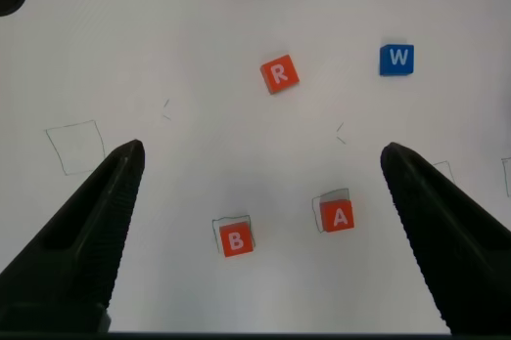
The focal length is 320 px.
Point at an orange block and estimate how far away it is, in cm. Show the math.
Position in the image: (236, 236)
Edge pixels: (233, 223), (239, 253)
Size in pixels = sqrt((239 - 233)**2 + (253 - 223)**2) = 31 px
True size ~ 3.1 cm
Depth = focal length * true size / size in pixels = 320 * 3.1 / 31 = 32.0 cm
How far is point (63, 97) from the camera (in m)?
0.313
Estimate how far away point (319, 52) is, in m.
0.333
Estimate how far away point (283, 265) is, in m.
0.342
